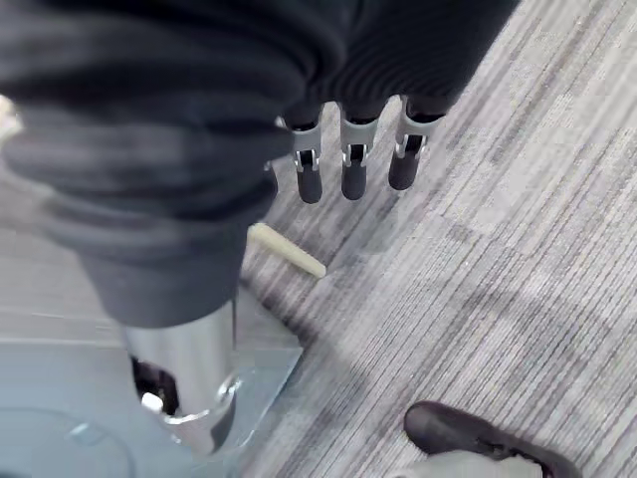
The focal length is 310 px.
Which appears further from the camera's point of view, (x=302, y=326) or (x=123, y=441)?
(x=302, y=326)

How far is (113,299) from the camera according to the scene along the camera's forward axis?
59 mm

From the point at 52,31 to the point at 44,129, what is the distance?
0.013 m

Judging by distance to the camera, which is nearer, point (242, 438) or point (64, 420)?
point (64, 420)

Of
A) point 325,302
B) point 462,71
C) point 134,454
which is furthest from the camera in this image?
point 325,302

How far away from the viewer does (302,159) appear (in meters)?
0.170

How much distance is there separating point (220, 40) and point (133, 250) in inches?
1.38

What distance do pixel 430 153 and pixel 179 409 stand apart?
0.531m

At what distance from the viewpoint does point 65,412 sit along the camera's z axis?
210mm

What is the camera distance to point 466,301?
0.437 m

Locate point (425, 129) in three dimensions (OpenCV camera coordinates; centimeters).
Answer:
(5.3, -5.3, 13.6)

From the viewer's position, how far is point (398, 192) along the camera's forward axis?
20.12 inches

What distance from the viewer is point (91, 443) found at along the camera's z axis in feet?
0.775

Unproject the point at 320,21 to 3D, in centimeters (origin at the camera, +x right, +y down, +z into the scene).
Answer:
(0.3, -3.8, 5.2)

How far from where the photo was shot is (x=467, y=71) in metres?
0.085

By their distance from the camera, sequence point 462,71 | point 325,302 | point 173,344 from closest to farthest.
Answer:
point 173,344 < point 462,71 < point 325,302

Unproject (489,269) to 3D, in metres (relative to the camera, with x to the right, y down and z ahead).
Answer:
(0.256, 0.021, 0.435)

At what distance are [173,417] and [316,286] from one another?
0.455 m

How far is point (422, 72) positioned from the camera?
8.1 centimetres

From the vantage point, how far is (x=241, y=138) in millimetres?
54

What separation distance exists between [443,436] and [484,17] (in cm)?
43.1

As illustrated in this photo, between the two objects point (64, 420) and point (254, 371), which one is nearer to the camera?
point (64, 420)

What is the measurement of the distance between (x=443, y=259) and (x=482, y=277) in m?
0.055
